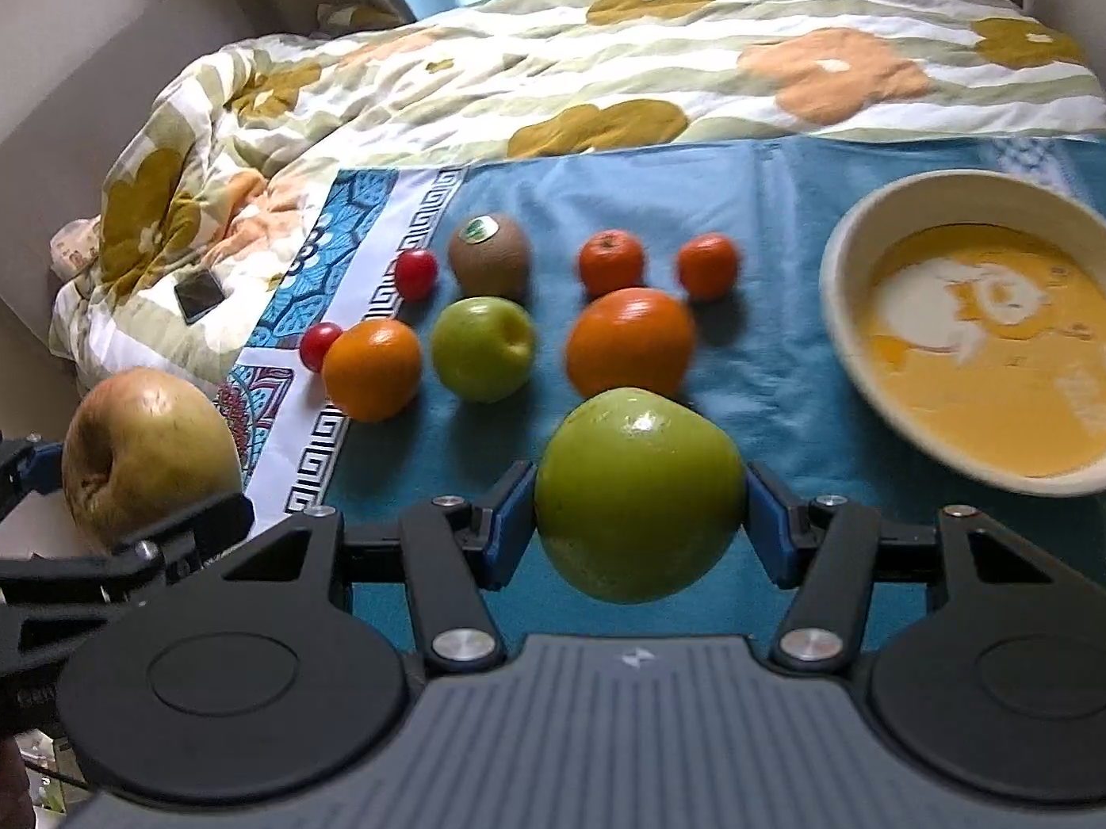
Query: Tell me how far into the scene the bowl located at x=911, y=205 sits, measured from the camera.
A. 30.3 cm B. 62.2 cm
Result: A.
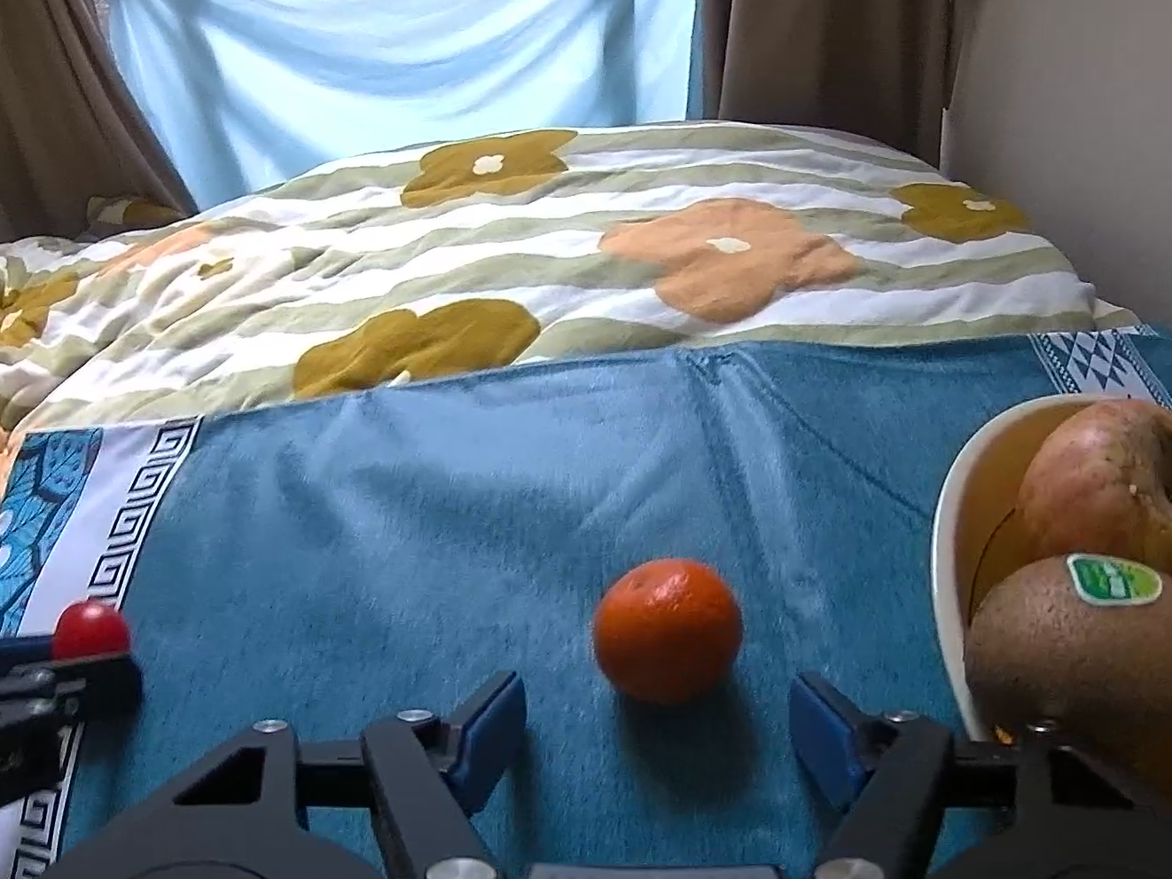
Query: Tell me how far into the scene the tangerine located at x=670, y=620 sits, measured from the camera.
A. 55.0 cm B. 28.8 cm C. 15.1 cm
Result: C.
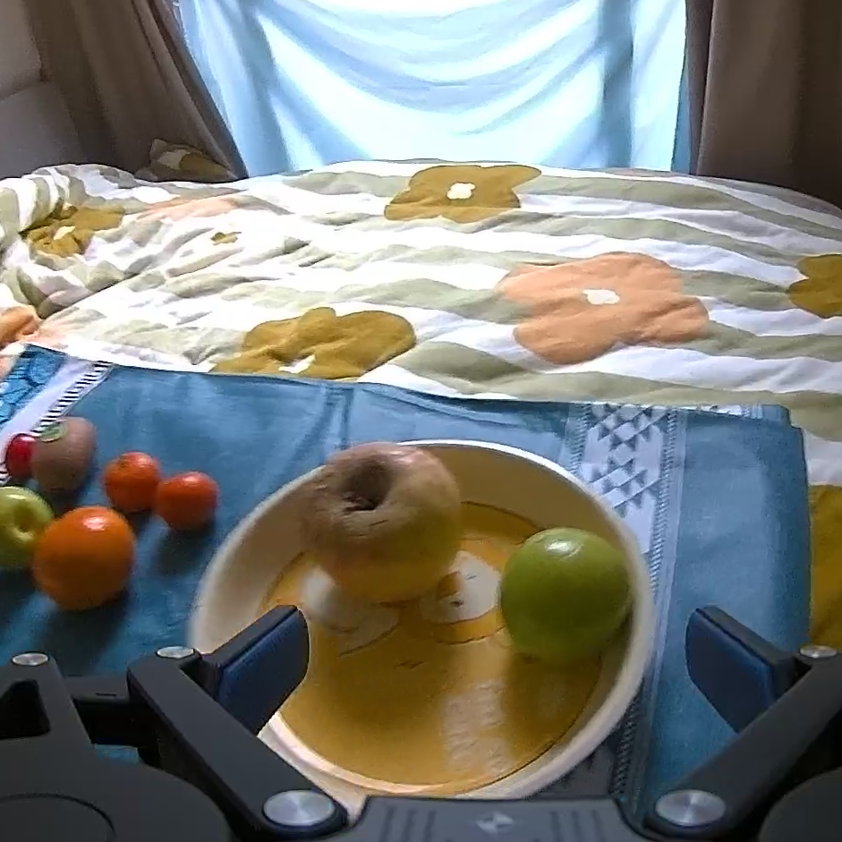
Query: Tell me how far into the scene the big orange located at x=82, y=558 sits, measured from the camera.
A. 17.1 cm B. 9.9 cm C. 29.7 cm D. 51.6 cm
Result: C.
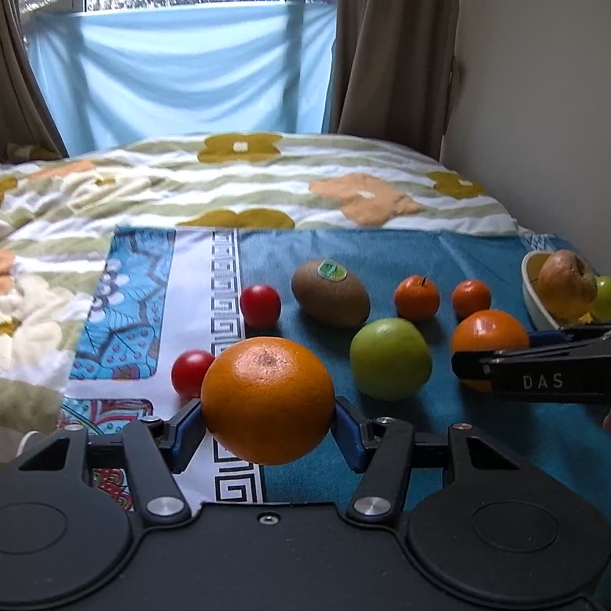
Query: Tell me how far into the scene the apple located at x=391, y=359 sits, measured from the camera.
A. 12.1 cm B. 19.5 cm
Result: B.
